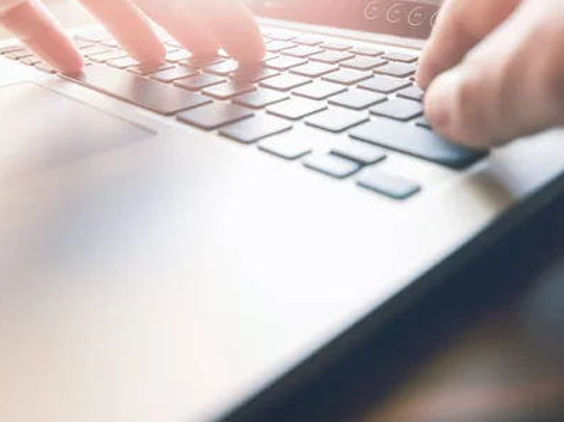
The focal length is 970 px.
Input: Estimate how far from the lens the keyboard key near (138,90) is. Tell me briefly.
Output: Around 49 cm.
